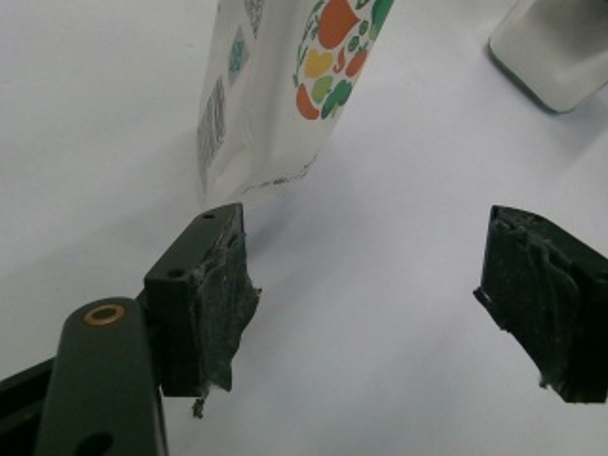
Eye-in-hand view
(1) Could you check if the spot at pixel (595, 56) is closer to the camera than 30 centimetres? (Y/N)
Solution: Y
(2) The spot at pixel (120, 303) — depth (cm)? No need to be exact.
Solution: 7
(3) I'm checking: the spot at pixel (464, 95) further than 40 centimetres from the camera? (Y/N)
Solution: N
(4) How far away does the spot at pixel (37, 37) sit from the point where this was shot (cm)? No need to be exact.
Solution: 17
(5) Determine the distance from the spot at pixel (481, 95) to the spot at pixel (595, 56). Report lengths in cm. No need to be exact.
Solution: 6
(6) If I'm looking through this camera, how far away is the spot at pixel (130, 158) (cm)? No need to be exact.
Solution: 16
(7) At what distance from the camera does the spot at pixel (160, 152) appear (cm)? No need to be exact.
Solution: 16
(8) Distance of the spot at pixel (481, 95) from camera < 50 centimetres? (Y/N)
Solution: Y
